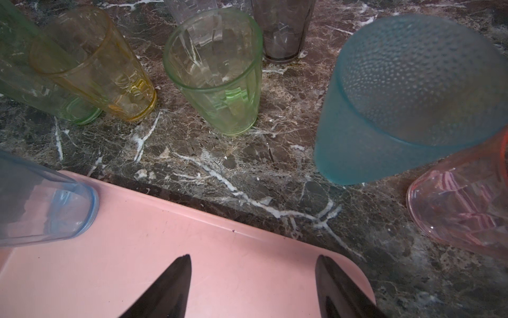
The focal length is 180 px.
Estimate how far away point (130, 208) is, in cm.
20.6
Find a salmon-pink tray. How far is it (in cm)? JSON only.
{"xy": [83, 276], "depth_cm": 18.9}
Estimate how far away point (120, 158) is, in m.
0.231
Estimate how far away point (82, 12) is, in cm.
18.4
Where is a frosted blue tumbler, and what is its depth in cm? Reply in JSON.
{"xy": [417, 98], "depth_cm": 12.9}
